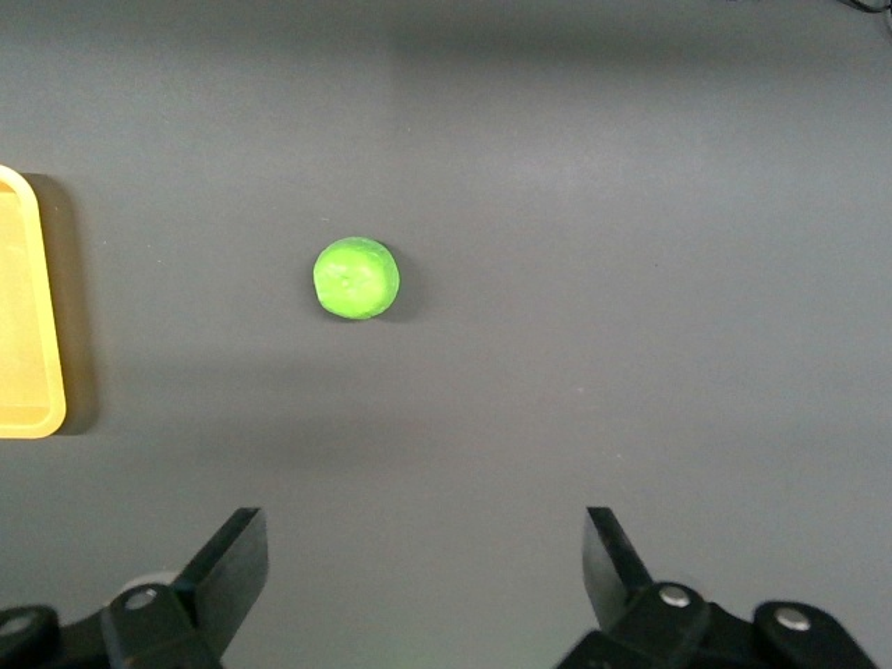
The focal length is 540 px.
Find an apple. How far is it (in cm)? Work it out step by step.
Location: (358, 278)
Edges: (312, 278), (400, 278)
Size in pixels = 400 − 312 = 88 px
Real size ≈ 7.9 cm
Distance = focal length × real size / size in pixels = 540 × 7.9 / 88 = 48.5 cm
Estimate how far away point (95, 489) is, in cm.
57.6
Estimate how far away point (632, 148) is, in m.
0.508
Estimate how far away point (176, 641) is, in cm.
8.7
